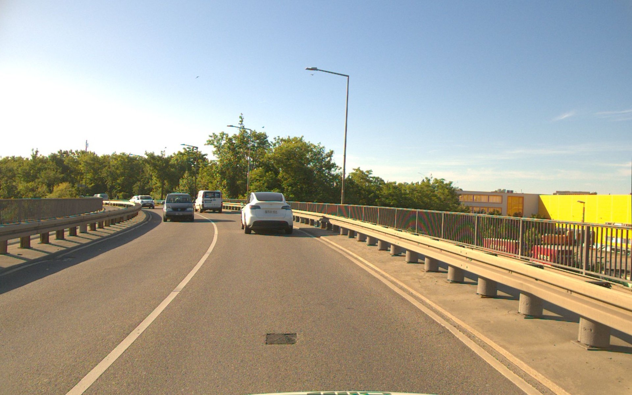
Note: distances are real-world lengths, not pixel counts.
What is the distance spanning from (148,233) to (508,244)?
13922mm

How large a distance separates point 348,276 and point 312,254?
12.5ft

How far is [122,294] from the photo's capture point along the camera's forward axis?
27.0 ft

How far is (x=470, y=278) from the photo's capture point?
9.40 m

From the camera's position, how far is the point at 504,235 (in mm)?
13248

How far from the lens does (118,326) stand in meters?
6.25

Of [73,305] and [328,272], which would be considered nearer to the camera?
[73,305]

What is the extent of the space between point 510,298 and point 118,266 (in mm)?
7933

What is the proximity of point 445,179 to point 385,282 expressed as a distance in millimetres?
64252

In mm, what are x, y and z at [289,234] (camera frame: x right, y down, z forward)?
(-1234, 1470, 20505)

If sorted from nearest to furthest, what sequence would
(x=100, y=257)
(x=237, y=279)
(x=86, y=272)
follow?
(x=237, y=279), (x=86, y=272), (x=100, y=257)

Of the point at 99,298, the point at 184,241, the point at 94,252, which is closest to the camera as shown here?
the point at 99,298

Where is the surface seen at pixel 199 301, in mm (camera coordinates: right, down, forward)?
(-1769, 1480, 7720)

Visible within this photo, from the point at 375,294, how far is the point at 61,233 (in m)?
11.8

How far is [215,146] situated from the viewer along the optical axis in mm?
75340

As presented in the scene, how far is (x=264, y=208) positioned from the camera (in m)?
20.1

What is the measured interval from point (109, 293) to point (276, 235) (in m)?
11.9

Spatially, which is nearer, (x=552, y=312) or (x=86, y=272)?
(x=552, y=312)

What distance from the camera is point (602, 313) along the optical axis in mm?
4601

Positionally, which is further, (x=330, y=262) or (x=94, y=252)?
(x=94, y=252)

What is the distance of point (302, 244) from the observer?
55.6 feet

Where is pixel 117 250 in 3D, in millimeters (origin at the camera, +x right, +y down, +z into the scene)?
(-5651, 1482, 14755)

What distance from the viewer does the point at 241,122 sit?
67028 millimetres
